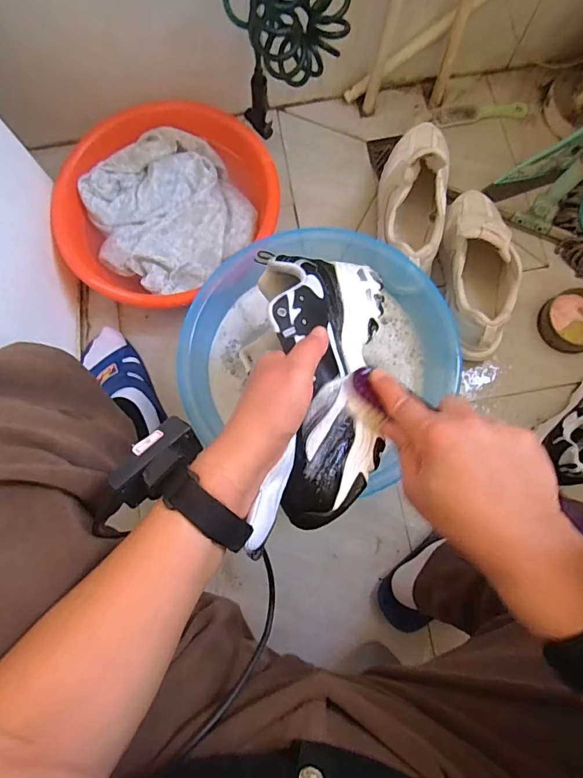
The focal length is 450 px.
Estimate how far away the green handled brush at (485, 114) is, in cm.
80.5
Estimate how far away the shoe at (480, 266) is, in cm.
67.8
